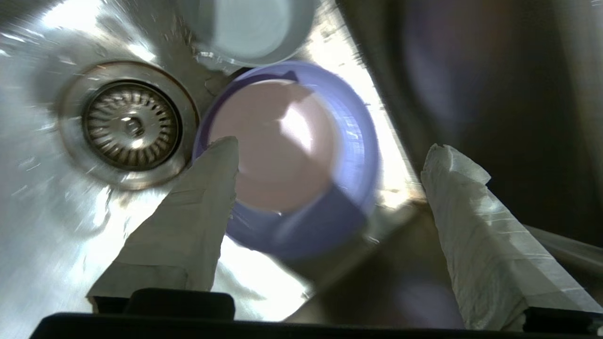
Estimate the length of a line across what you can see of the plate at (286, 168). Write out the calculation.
Physical size ≈ 21.0 cm
Edges: (251, 249), (329, 71)
Apparent size = √((329 − 251)² + (249 − 71)²) = 194 px
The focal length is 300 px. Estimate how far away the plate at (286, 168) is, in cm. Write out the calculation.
Distance from the camera = focal length × physical size / apparent size = 300 × 21.0 / 194 = 32.5 cm
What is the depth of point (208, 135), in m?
0.301
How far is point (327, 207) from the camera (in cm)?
35.9
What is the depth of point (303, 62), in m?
0.313
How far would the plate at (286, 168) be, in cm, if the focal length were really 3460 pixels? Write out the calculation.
Distance from the camera = focal length × physical size / apparent size = 3460 × 21.0 / 194 = 374.5 cm
